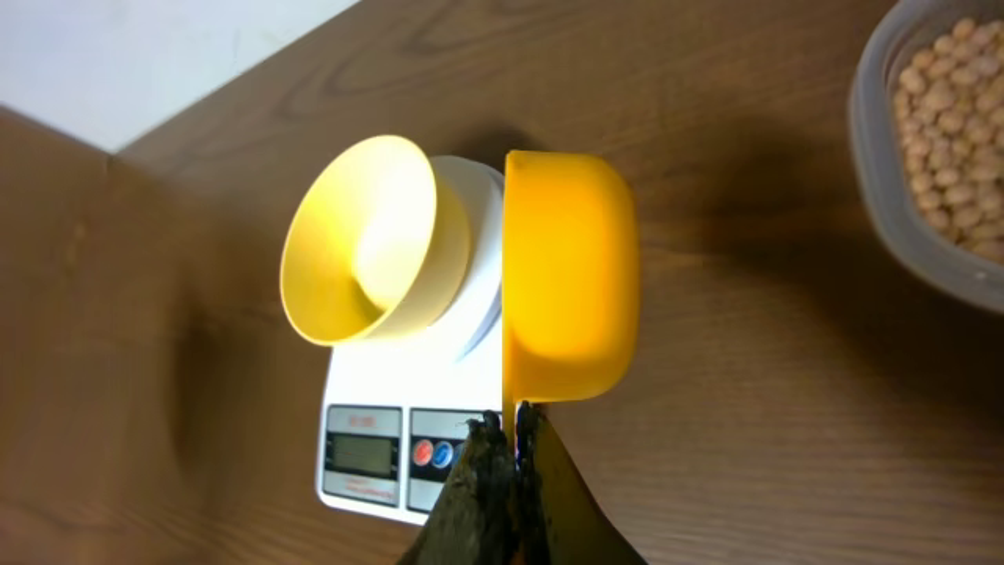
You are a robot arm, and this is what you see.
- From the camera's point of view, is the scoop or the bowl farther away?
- The bowl.
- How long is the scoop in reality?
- Roughly 2.0 inches.
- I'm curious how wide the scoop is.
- Roughly 1.1 inches.
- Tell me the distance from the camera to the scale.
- Roughly 11.7 inches.
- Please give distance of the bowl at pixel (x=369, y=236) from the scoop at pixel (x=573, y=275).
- Roughly 9.7 inches.
